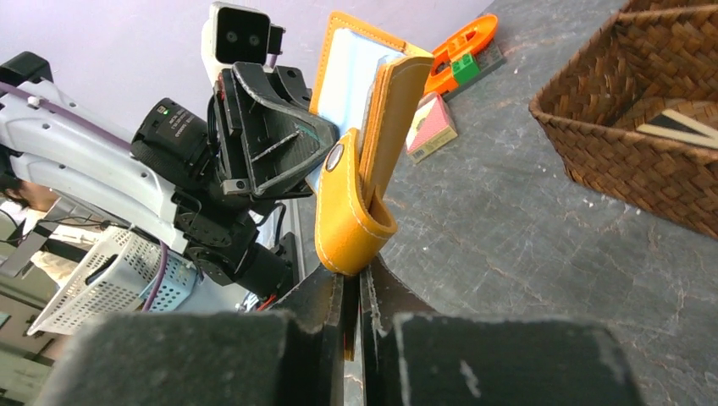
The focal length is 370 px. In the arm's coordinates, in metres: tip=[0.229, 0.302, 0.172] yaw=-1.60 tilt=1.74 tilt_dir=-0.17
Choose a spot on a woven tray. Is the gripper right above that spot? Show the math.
Woven tray: pixel (642, 71)
Where the gripper would land: (527, 388)
Gap right in the image ≈ 0.174 m
Gap up in the image ≈ 0.170 m
Image right, in the arm's axes = (cos(yaw), sin(yaw)) = (cos(-1.60), sin(-1.60)) = (-0.029, -1.000)
Image up, in the arm's axes = (-sin(yaw), cos(yaw)) = (1.000, -0.029)
Move = gap right * image right + gap up * image up = 0.174 * (-0.029, -1.000) + 0.170 * (1.000, -0.029) = (0.165, -0.179) m
Target = tip + move = (0.229, 0.302) + (0.165, -0.179) = (0.394, 0.123) m
Length of the move = sqrt(0.165^2 + (-0.179)^2) = 0.243 m
Lined up (within 0.02 m)? 0.243 >= 0.02, so no
